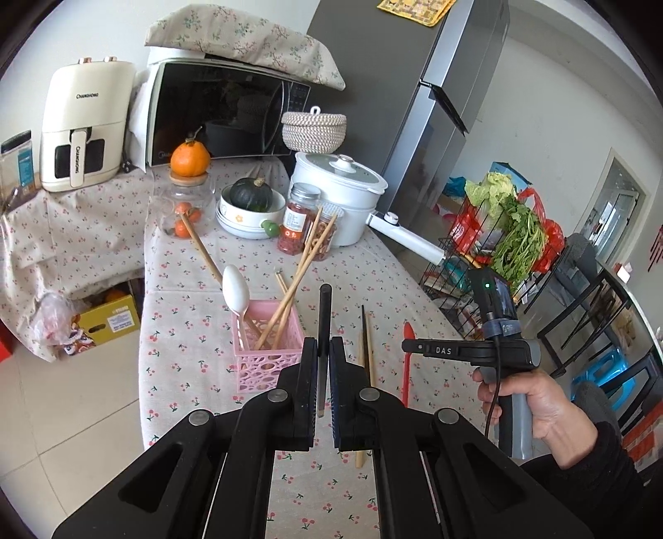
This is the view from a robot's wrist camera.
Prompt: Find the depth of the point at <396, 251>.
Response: 51.1 inches, roughly.

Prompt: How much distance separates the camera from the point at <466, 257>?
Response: Depth: 24.2 inches.

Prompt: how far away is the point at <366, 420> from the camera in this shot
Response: Close to 2.7 inches.

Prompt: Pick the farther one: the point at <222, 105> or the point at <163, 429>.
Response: I think the point at <222, 105>.

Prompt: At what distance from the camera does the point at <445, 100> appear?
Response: The point at <445, 100> sits about 24.9 inches away.

